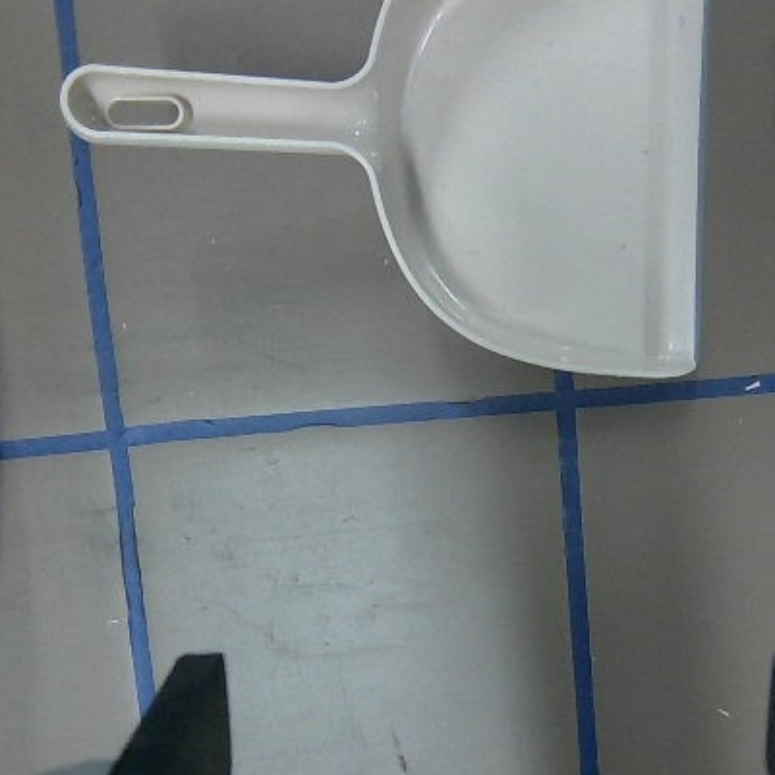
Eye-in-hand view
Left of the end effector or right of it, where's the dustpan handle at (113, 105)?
Left.
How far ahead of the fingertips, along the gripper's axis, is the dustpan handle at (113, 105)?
About 24.9 centimeters.
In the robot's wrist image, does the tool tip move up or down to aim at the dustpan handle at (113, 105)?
Up.
